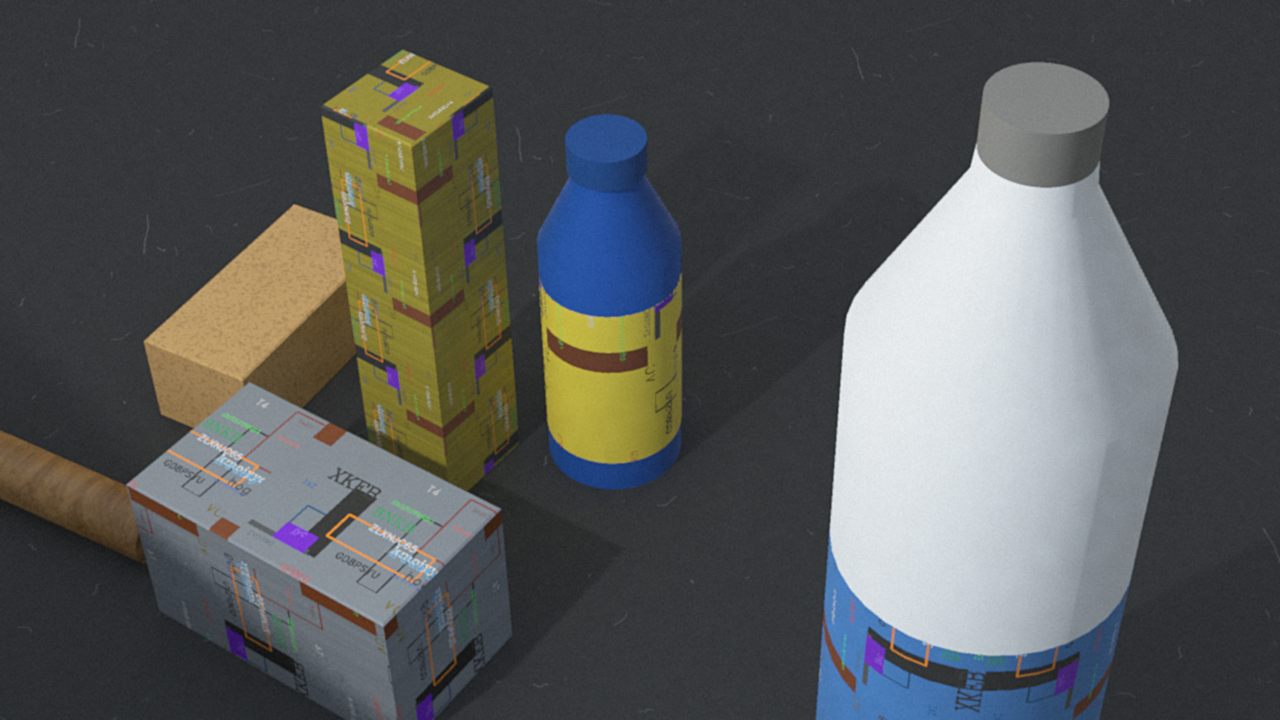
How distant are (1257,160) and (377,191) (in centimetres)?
47.4

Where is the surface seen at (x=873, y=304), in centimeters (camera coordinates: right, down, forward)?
(6.1, -1.5, 53.0)

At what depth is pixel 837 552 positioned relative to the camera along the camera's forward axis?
580mm

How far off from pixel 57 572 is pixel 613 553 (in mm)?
219

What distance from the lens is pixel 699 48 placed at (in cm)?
106.0

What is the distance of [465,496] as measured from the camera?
0.721 m

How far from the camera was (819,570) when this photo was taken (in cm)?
78.8

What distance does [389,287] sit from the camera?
0.752 metres

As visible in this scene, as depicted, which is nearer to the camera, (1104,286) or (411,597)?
(1104,286)

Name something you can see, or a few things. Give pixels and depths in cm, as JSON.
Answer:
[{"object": "box", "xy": [425, 264], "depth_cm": 73.0}]

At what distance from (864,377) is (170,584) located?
33.9 centimetres

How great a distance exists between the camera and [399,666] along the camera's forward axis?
69.8 centimetres

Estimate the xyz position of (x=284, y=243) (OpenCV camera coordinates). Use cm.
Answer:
(-15.4, -5.1, 87.4)

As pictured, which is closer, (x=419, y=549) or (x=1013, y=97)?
(x=1013, y=97)

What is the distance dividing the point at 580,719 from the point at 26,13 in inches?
22.54

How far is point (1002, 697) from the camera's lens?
570 millimetres

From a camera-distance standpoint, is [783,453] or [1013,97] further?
[783,453]

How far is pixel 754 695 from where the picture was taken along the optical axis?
0.743m
